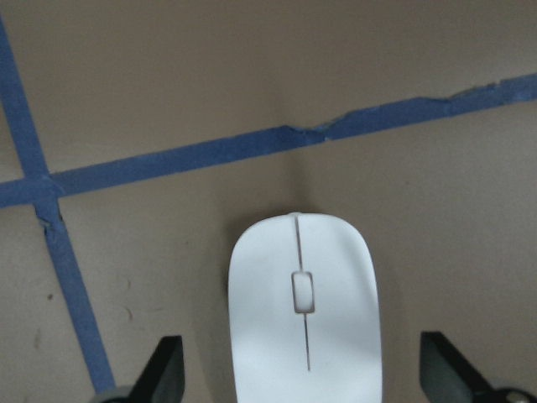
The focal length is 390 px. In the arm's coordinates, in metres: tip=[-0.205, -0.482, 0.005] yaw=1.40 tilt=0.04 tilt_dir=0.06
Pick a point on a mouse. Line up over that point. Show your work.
Mouse: pixel (304, 316)
Spot straight below the gripper: (299, 344)
Offset right in the image ≈ 0.001 m
Offset up in the image ≈ 0.017 m
Image right, in the arm's axes = (cos(yaw), sin(yaw)) = (cos(1.40), sin(1.40)) = (0.170, 0.985)
Image up, in the arm's axes = (-sin(yaw), cos(yaw)) = (-0.985, 0.170)
Move = offset right · image right + offset up · image up = 0.001 · (0.170, 0.985) + 0.017 · (-0.985, 0.170) = (-0.017, 0.004) m
Target = tip + move = (-0.205, -0.482) + (-0.017, 0.004) = (-0.222, -0.478) m
Distance to move = √((-0.017)² + 0.004²) = 0.017 m
Already lined up (within 0.02 m)? 0.017 < 0.02, so yes
